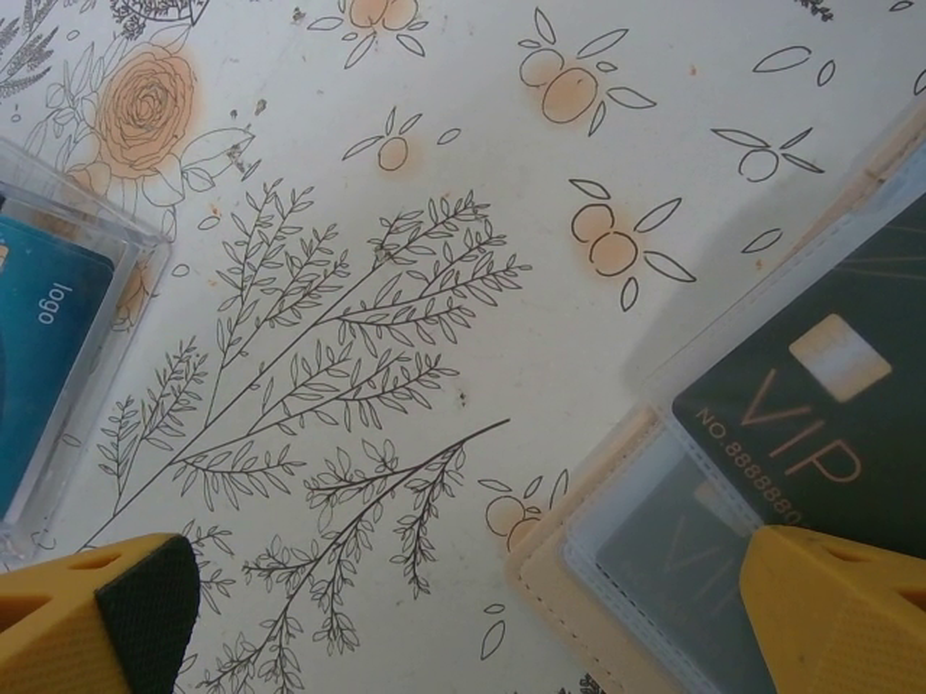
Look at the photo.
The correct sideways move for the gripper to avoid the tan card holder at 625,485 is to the left.
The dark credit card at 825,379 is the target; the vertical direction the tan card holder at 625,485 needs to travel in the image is up.
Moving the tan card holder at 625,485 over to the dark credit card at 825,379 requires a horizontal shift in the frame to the right.
